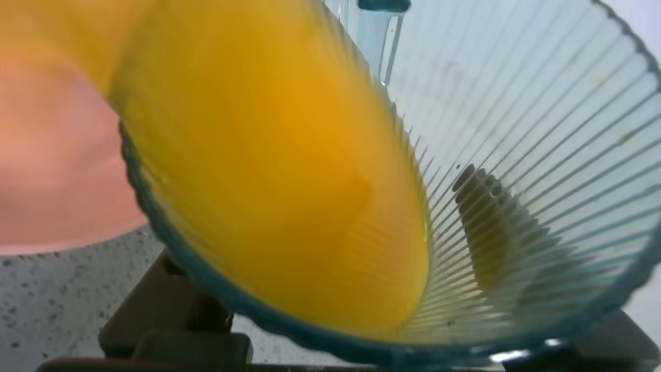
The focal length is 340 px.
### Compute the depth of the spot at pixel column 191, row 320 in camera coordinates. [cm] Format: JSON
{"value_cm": 7}

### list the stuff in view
ribbed clear glass container, yellow-orange object, pink rounded object, dark gripper parts, speckled surface

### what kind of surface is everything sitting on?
It's a light surface with dark speckles.

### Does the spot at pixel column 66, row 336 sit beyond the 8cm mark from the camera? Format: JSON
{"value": true}

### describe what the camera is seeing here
A close-up of a clear ribbed glass container with a blurry yellow-orange object at its opening, and something pink off to the left on a speckled surface.

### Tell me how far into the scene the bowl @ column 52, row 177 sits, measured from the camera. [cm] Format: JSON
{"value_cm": 14}

